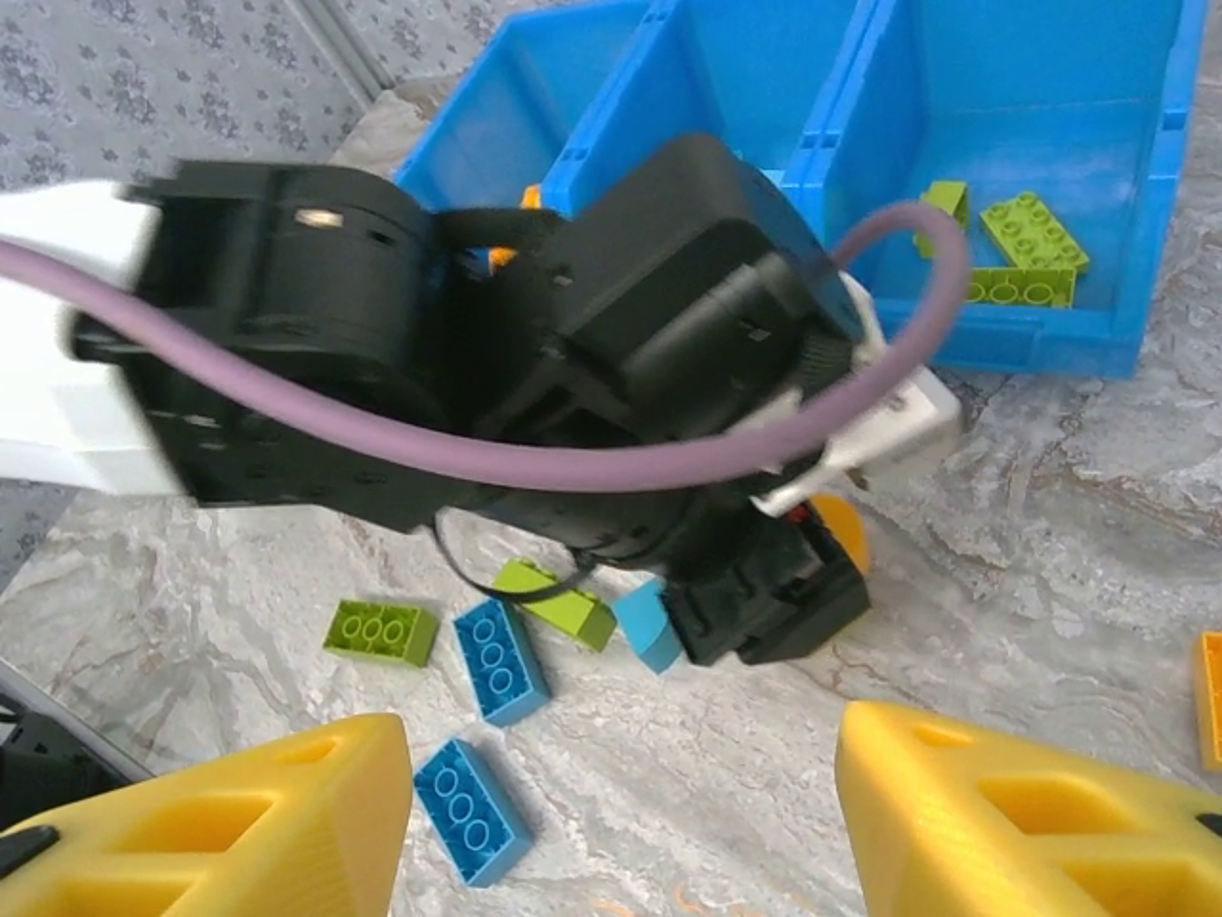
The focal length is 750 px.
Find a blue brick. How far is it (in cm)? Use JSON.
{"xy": [485, 835], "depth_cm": 36.0}
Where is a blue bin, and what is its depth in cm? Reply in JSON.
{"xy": [1075, 115], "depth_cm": 45.6}
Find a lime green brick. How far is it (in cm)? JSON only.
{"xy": [367, 629], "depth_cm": 44.4}
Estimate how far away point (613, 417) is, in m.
0.190
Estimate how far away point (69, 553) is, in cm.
63.9
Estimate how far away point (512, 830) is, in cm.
34.9
